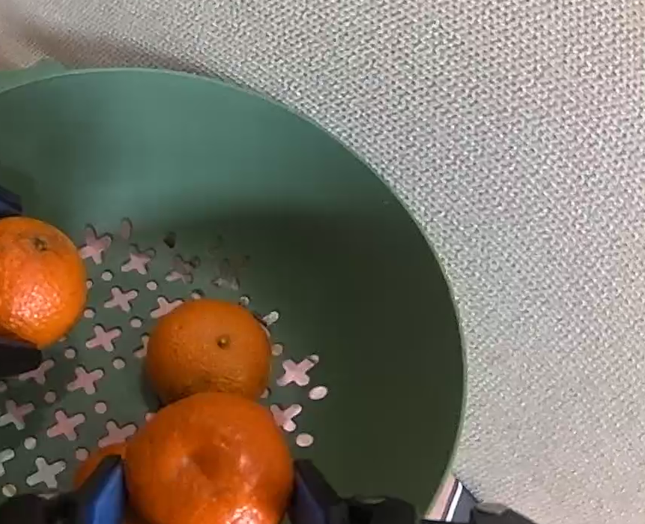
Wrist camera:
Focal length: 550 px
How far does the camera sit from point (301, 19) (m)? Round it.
0.20 meters.
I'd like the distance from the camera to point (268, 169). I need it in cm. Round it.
22 centimeters.
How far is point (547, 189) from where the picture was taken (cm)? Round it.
19 centimeters.
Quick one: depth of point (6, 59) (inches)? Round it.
11 inches.
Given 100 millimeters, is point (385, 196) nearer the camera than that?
No.
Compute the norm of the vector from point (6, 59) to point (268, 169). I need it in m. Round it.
0.18 meters.
